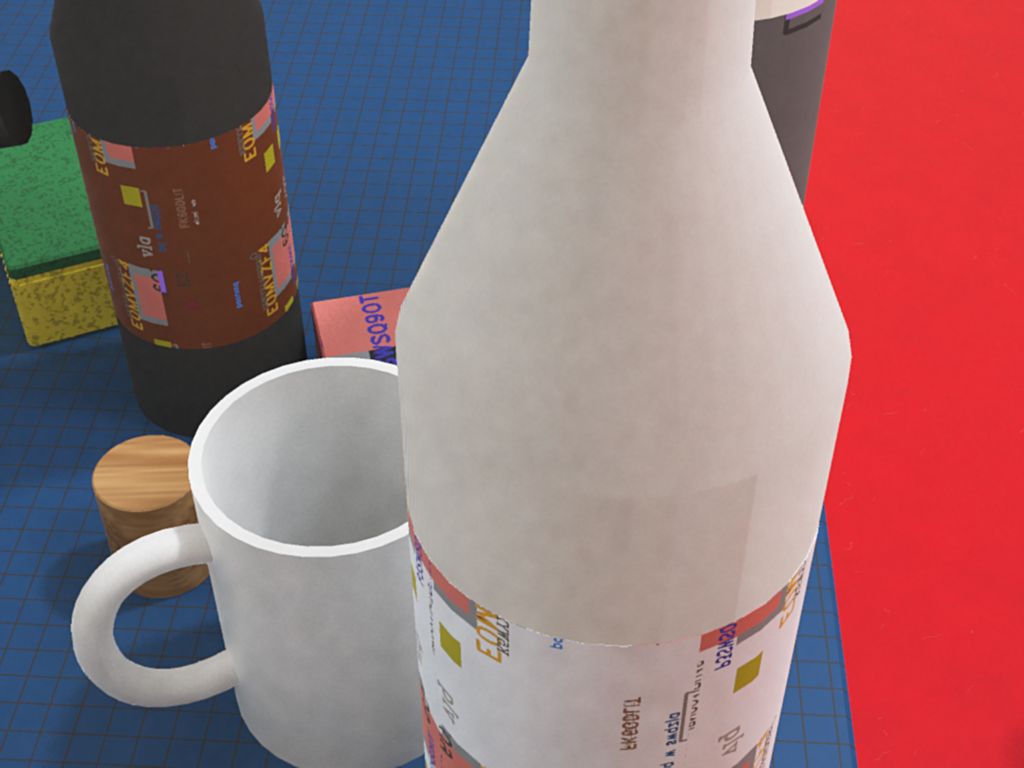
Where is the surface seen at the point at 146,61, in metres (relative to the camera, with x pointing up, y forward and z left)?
(0.087, 0.400, 0.098)

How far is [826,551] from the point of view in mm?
459

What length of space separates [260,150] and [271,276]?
0.148 feet

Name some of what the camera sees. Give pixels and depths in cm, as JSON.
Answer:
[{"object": "mug", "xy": [281, 602], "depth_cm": 35.3}]

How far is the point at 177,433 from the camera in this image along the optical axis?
496mm

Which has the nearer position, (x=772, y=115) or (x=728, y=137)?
(x=728, y=137)

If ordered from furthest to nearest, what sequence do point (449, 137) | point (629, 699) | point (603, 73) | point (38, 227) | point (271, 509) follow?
point (449, 137) → point (38, 227) → point (271, 509) → point (629, 699) → point (603, 73)

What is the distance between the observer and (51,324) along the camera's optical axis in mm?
523

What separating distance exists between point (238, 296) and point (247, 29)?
8.5 centimetres

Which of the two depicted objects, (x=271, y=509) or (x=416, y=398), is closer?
(x=416, y=398)

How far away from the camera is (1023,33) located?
2.45 meters

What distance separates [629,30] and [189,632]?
0.953ft

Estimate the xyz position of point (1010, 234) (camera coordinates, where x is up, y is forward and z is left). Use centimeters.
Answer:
(20.6, 204.9, -68.7)

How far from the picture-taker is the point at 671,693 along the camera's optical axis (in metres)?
0.26

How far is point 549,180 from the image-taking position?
21.0 centimetres

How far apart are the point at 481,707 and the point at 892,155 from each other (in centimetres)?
204.0

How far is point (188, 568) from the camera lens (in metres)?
0.44

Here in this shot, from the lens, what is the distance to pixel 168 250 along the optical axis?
441mm
